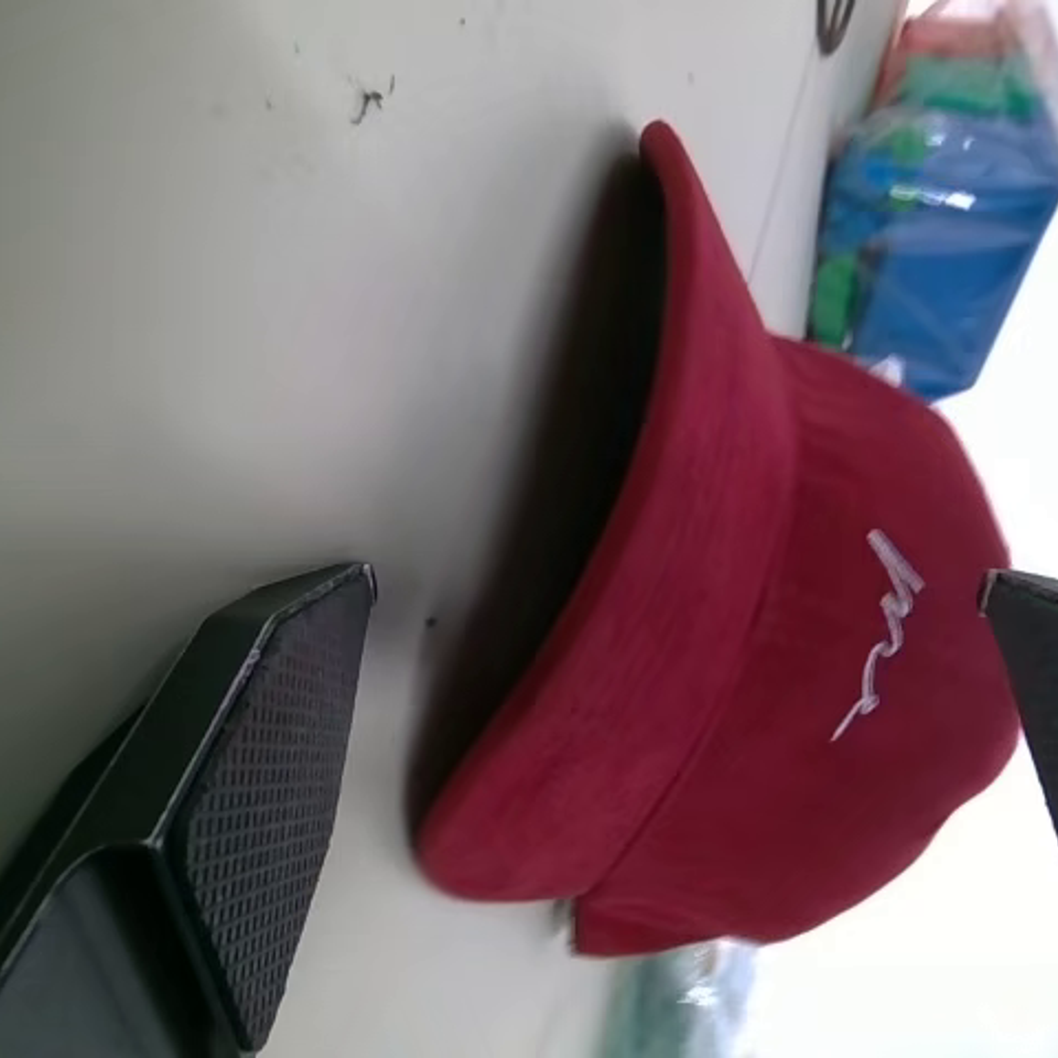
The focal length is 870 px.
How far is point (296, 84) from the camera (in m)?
0.078
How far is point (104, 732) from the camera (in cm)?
7.7
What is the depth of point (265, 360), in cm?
8.4
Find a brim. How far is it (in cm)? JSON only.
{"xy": [508, 836], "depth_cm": 13.1}
